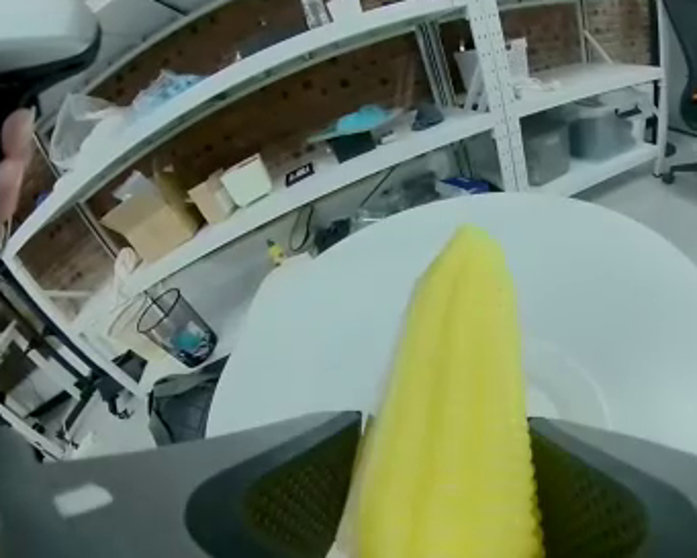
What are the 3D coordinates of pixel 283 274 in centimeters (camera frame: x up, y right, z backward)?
(1.3, -21.7, -105.2)

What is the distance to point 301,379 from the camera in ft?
1.031

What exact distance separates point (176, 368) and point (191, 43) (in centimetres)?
140.6

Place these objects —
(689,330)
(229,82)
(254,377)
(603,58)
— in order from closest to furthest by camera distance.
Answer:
1. (689,330)
2. (254,377)
3. (229,82)
4. (603,58)

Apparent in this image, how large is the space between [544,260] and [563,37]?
183.8 cm

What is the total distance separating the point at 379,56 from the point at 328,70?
0.819ft

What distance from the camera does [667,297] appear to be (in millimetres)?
159

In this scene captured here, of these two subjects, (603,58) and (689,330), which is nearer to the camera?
(689,330)

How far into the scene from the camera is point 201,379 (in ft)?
4.176

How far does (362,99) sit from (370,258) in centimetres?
128.8

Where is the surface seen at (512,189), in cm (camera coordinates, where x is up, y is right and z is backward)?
(34.7, 60.6, -101.9)

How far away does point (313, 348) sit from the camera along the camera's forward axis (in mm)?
336

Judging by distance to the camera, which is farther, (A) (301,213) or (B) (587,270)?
(A) (301,213)

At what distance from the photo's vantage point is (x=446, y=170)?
59.90 inches

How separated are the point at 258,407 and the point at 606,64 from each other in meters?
1.973

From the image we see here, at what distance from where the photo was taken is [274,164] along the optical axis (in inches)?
59.92

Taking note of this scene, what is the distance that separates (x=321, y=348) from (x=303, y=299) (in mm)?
78

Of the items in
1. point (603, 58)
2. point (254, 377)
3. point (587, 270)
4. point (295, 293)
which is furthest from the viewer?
point (603, 58)

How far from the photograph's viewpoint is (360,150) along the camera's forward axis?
99.9 cm

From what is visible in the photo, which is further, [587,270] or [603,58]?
[603,58]

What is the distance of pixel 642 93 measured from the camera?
835 millimetres

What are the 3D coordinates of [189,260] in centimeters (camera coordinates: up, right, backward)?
(5.8, -54.6, -105.5)

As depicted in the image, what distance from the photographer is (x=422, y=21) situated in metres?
0.988
